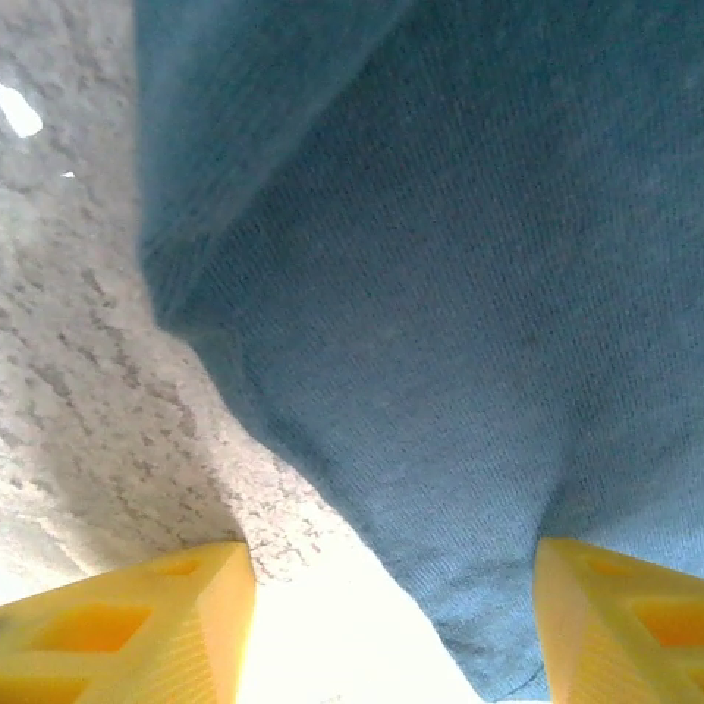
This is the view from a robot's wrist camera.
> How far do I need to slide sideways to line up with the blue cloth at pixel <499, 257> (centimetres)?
right 1.1cm
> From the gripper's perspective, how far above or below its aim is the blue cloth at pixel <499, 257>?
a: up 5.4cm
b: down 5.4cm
a: up 5.4cm
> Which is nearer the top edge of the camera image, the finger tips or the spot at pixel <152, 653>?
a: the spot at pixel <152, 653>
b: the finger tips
b: the finger tips
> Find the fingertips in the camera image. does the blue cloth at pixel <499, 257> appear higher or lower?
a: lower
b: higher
b: higher
